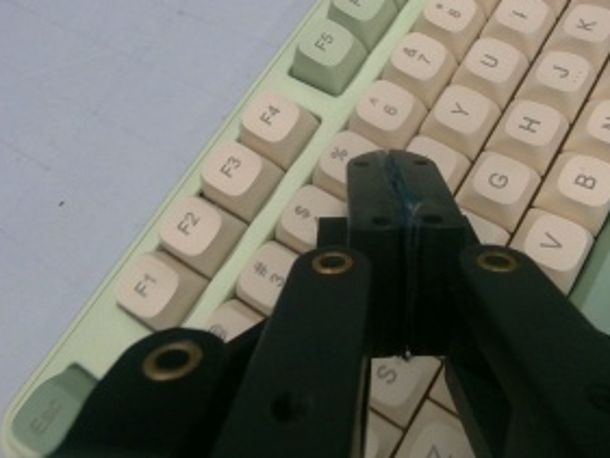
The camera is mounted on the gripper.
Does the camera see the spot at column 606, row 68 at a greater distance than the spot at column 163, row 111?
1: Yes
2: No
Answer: 2
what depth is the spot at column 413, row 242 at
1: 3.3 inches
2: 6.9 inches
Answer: 1
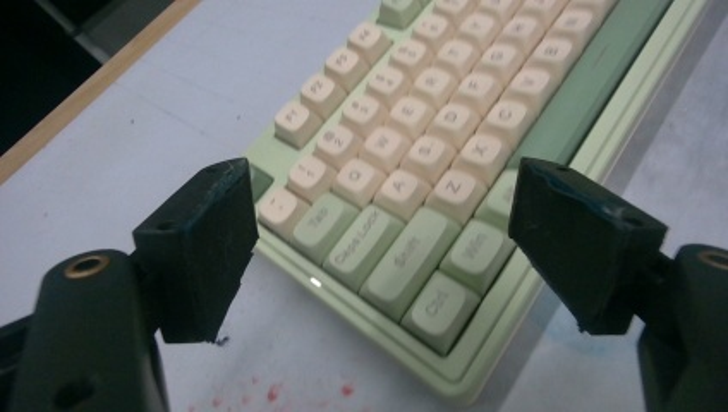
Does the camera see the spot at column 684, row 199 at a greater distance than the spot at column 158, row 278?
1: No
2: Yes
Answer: 2
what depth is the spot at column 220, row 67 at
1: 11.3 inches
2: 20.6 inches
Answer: 1
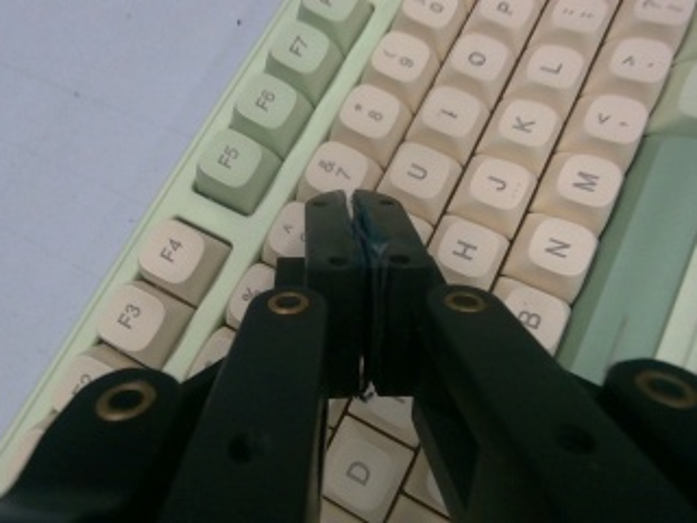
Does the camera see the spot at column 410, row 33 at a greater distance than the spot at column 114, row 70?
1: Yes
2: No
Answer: 2
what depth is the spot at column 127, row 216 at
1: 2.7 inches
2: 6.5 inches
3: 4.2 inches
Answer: 2
